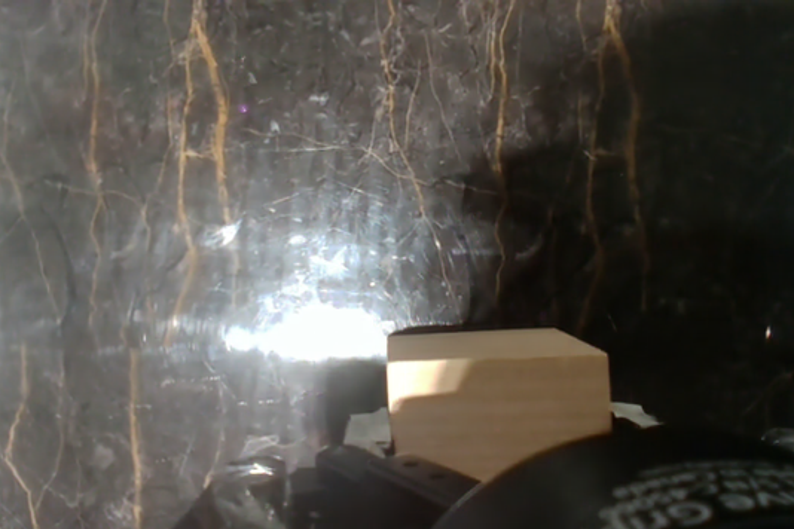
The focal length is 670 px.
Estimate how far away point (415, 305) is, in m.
0.243
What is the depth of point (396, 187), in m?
0.242
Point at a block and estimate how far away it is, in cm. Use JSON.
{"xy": [500, 393], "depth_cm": 18.5}
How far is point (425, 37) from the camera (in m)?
0.241
